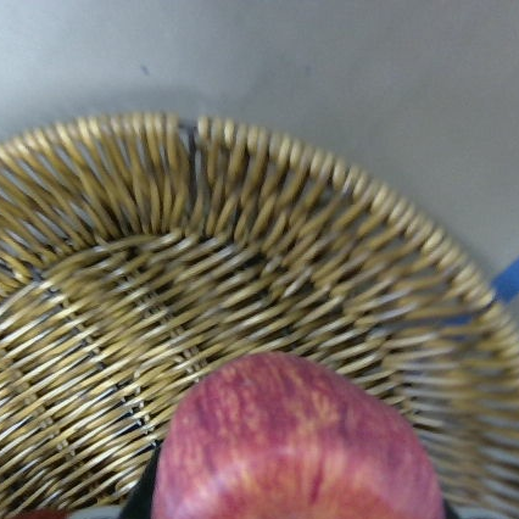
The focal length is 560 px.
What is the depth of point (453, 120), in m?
0.186
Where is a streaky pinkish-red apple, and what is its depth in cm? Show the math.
Position in the image: (296, 463)
Opposite edges: (157, 469), (434, 469)
Span in the image = 434 - 157 = 277 px
Real span ≈ 5.6 cm
Depth = focal length · real span / span in the image = 560 · 5.6 / 277 = 11.3 cm
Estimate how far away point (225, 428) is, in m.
0.112
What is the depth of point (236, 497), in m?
0.104
